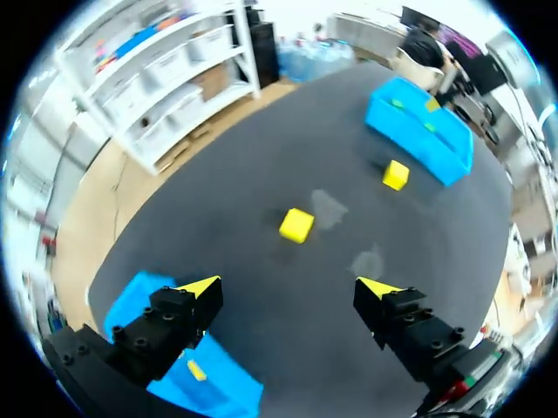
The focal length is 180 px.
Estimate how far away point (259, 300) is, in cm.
22.2
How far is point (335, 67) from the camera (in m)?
1.177
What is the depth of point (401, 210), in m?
0.254
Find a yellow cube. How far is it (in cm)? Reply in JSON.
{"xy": [295, 226], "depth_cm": 22.3}
